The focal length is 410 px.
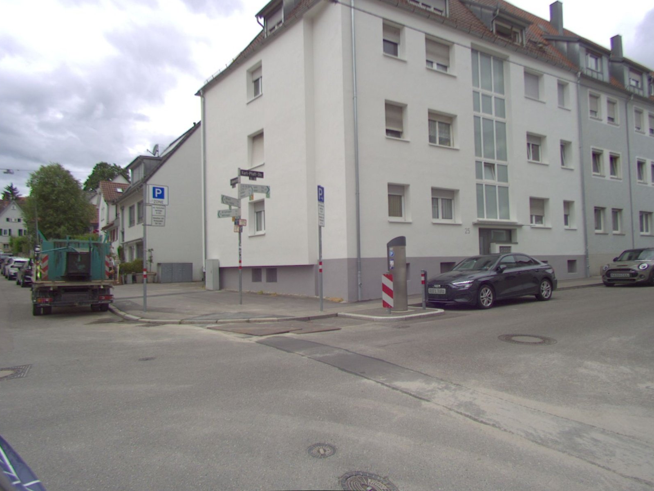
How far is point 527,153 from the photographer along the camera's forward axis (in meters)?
18.2

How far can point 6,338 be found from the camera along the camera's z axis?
359 inches

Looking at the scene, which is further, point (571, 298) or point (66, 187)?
point (66, 187)

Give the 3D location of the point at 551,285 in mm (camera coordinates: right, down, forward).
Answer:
(6538, 1132, 11973)

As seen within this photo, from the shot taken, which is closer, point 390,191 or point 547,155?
point 390,191

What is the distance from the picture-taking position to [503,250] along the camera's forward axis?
54.6 ft

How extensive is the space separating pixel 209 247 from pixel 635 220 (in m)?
22.8

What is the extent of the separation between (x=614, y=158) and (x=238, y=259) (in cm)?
2040

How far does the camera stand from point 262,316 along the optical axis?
10673 mm

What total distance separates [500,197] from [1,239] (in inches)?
3562

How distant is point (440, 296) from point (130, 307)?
10775mm

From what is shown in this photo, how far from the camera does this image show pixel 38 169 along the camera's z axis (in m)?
46.2

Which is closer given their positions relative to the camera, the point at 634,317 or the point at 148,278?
the point at 634,317

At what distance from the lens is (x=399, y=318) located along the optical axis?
364 inches

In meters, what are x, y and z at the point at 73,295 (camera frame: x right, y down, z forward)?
(-8.18, 1.56, 13.06)

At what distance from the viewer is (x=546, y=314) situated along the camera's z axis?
9400 mm

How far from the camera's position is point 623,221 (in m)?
21.9

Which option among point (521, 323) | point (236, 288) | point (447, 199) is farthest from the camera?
point (236, 288)

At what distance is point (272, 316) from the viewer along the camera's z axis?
35.8 feet

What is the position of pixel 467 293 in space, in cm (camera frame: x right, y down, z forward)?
(351, 118, 1026)

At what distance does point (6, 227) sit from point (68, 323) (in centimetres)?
8445

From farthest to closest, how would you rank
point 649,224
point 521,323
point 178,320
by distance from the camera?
point 649,224, point 178,320, point 521,323

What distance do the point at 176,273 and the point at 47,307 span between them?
14976 mm
